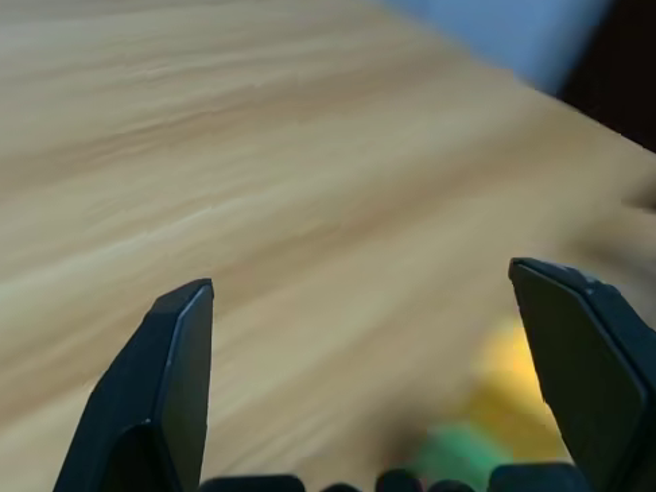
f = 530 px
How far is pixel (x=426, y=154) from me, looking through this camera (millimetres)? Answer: 550 mm.
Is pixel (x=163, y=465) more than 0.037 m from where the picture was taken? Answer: Yes.
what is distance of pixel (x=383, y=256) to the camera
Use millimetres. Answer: 415 mm.
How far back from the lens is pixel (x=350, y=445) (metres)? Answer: 0.288 m.
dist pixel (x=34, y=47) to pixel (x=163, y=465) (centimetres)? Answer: 53.8 cm.
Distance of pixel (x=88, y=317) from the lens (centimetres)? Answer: 30.3 cm.
